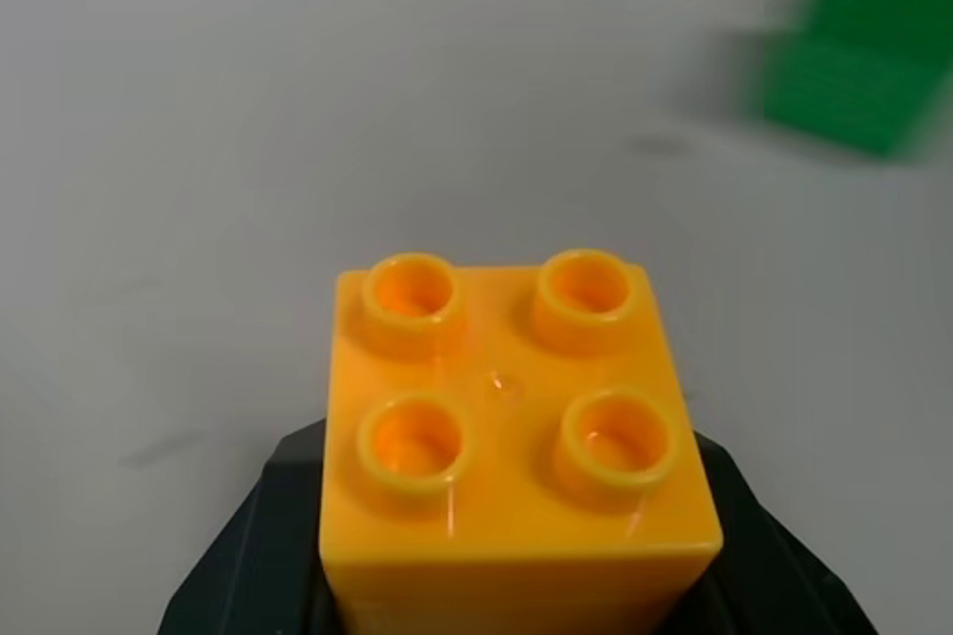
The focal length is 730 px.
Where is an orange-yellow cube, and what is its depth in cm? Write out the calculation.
Position in the image: (518, 518)
Endpoints: (325, 473), (699, 462)
Apparent size = √((699 - 325)² + (473 - 462)²) = 374 px
Real size ≈ 3.4 cm
Distance from the camera = focal length · real size / apparent size = 730 · 3.4 / 374 = 6.6 cm
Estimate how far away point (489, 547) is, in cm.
6.1
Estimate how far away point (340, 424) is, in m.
0.069
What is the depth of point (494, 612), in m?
0.069
